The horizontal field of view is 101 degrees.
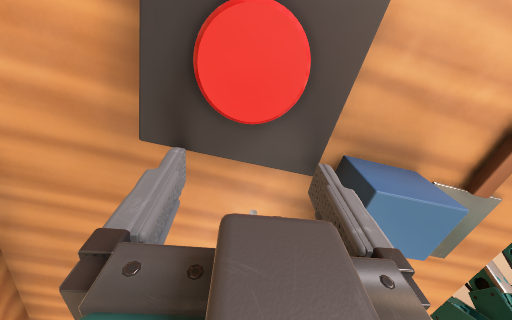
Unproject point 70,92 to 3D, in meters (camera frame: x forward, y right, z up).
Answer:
(0.187, -0.164, 0.060)

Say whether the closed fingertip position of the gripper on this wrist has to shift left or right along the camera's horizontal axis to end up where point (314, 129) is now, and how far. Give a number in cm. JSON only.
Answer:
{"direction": "right", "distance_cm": 4.7}

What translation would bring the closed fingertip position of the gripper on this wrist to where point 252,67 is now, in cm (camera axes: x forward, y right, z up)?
(-4.2, 0.2, 6.0)

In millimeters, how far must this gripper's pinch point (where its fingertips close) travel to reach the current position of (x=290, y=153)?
35

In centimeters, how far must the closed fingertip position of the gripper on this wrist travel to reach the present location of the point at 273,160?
2.2

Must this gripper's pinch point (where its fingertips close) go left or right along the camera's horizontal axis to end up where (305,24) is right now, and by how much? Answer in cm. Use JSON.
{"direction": "right", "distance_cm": 3.3}

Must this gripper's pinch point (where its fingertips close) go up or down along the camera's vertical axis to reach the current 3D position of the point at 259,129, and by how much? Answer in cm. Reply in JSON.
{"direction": "up", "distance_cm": 3.1}

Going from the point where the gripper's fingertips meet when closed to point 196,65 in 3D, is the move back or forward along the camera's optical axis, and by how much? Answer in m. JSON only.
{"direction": "back", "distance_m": 0.041}

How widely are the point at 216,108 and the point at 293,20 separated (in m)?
0.062

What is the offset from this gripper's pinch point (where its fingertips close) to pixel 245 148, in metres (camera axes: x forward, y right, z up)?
(0.004, -0.004, 0.018)

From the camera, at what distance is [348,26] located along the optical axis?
5.02 inches

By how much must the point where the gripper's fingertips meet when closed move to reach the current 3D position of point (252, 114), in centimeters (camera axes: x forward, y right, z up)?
(-3.0, 0.2, 3.7)

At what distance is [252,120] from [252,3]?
5.8 centimetres

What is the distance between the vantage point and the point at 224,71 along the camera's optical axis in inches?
4.59

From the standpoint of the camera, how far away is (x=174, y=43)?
12.9 cm

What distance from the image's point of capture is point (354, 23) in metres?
0.127

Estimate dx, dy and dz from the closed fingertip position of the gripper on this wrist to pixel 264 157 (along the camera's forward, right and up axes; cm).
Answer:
(0.8, 1.0, 1.1)

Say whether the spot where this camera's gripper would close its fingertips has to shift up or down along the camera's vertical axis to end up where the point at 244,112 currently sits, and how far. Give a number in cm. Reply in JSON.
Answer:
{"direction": "up", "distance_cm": 3.8}

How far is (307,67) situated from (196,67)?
0.062 metres

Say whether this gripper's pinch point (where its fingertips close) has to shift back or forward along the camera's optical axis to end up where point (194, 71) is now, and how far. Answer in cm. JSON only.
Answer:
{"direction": "back", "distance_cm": 3.5}
